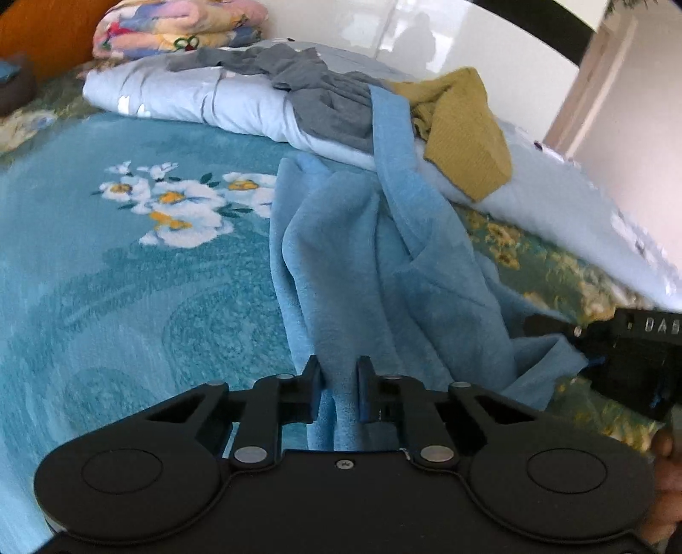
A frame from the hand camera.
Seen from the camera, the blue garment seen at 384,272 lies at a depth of 23.4 cm.
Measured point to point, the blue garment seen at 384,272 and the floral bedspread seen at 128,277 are 18.8 cm apart.
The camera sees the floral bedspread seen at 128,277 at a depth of 18.7 cm.
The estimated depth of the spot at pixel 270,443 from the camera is 6.3 cm.
